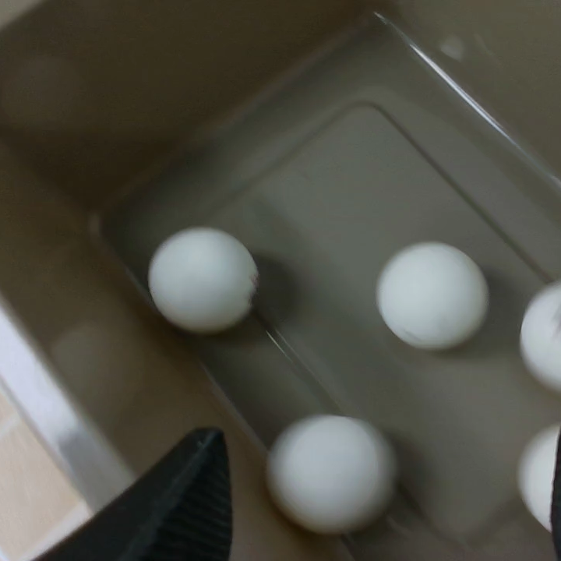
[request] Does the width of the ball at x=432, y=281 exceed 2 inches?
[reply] No.
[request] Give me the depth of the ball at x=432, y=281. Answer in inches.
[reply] 9.7 inches.
